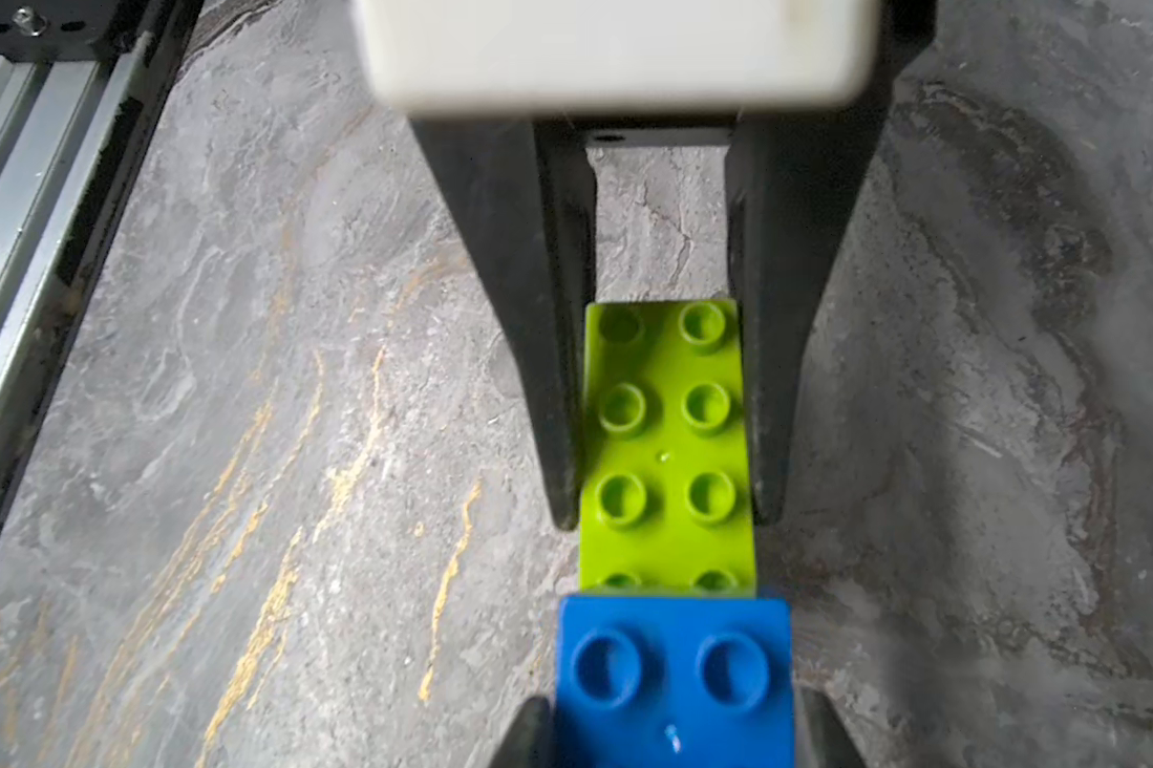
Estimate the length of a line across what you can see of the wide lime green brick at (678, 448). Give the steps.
Real size: about 3.0 cm
Endpoints: (586, 448), (745, 448)
Size in the image = 745 - 586 = 159 px
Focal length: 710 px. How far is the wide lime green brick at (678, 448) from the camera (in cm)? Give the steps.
Depth = focal length * real size / size in the image = 710 * 3.0 / 159 = 13.4 cm
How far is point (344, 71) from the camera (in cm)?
32.1
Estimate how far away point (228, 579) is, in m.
0.23
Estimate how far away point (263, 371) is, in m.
0.26
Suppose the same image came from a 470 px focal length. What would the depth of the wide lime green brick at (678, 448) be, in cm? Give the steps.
Depth = focal length * real size / size in the image = 470 * 3.0 / 159 = 8.9 cm
